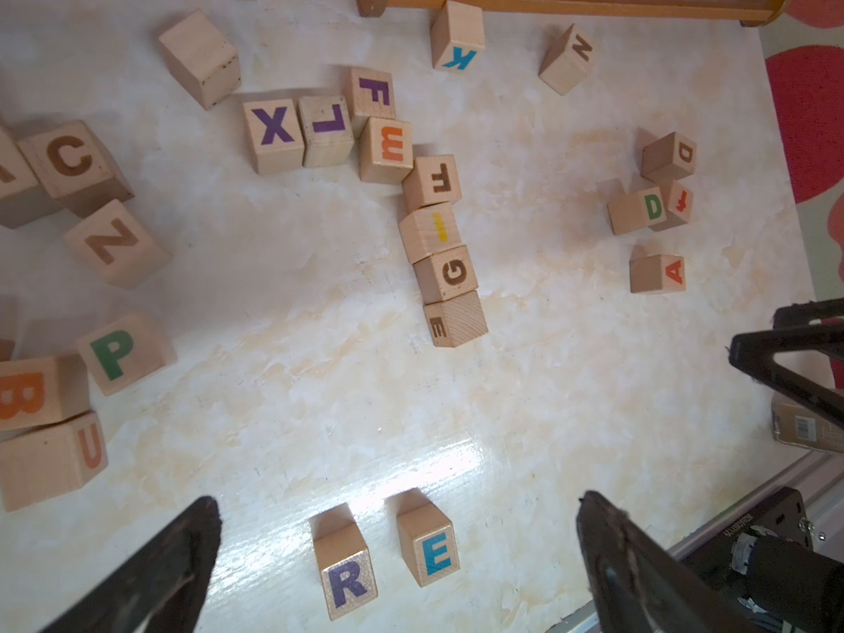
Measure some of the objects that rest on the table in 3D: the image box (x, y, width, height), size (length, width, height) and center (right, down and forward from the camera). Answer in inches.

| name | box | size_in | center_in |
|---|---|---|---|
| wooden letter block | [18, 121, 115, 97] | [1.4, 1.3, 1.1] | [-7.0, -2.7, 6.8] |
| wooden letter block | [63, 200, 108, 90] | [1.4, 1.2, 1.1] | [-6.3, -1.3, 7.0] |
| wooden letter block | [159, 9, 82, 101] | [1.4, 1.3, 1.1] | [-5.1, -5.4, 7.8] |
| wooden letter block | [313, 523, 65, 97] | [1.2, 1.1, 1.1] | [-1.9, 5.6, 8.5] |
| wooden letter block | [243, 99, 62, 76] | [1.2, 1.2, 1.1] | [-3.6, -4.0, 8.4] |
| wooden letter block | [299, 95, 55, 73] | [1.3, 1.2, 1.2] | [-2.5, -4.3, 8.8] |
| wooden letter block | [397, 503, 62, 84] | [1.3, 1.2, 1.1] | [0.1, 5.4, 9.4] |
| wooden letter block | [360, 117, 53, 67] | [1.3, 1.1, 1.2] | [-1.1, -4.0, 9.5] |
| wooden letter block | [424, 291, 64, 57] | [1.2, 1.1, 1.2] | [0.8, 0.1, 10.0] |
| wooden letter block | [414, 246, 64, 58] | [1.3, 1.1, 1.2] | [0.6, -1.1, 10.0] |
| wooden letter block | [402, 155, 60, 57] | [1.3, 1.2, 1.2] | [0.2, -3.4, 10.0] |

